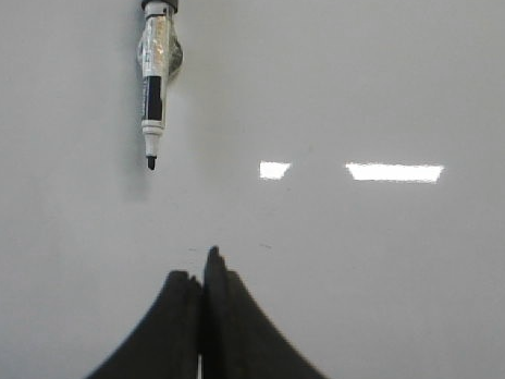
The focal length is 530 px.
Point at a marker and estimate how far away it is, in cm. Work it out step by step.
Location: (159, 53)
Edges: (138, 62), (181, 62)
Size in the image = 181 - 138 = 43 px
True size ≈ 2.8 cm
Distance from the camera = focal length * true size / size in the image = 530 * 2.8 / 43 = 34.5 cm
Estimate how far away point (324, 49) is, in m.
0.352
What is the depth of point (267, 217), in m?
0.350
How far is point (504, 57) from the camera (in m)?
0.348
